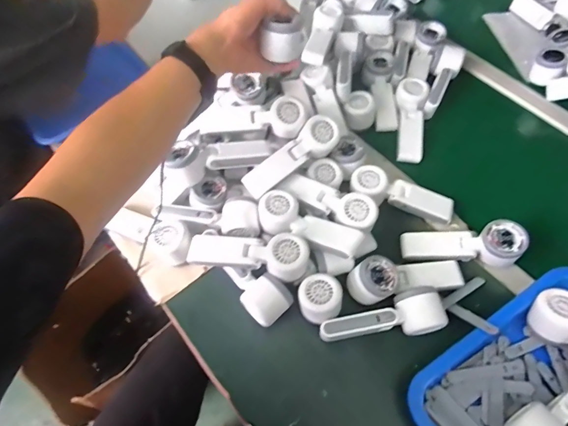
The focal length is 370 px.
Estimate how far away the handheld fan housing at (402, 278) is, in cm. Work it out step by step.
Endpoints: (346, 284), (458, 263)
Actual size ≈ 16.4 cm
Size in the image = √((458 - 346)² + (284 - 263)²) = 114 px
Depth = focal length · actual size / size in the image = 370 · 16.4 / 114 = 53.2 cm
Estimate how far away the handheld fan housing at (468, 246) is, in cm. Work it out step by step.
Endpoints: (400, 243), (529, 243)
Actual size ≈ 19.4 cm
Size in the image = 529 - 400 = 129 px
Depth = focal length · actual size / size in the image = 370 · 19.4 / 129 = 55.6 cm
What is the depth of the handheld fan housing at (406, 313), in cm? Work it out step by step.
Endpoints: (320, 338), (443, 304)
Actual size ≈ 17.2 cm
Size in the image = √((443 - 320)² + (338 - 304)²) = 128 px
Depth = focal length · actual size / size in the image = 370 · 17.2 / 128 = 49.7 cm
